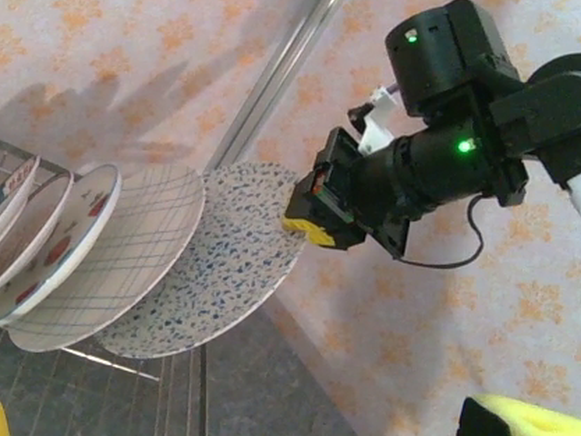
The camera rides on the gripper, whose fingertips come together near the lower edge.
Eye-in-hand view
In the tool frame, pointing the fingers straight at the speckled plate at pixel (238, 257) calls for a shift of 6mm right and 176mm down.
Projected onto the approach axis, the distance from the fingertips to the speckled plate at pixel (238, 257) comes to 372mm.
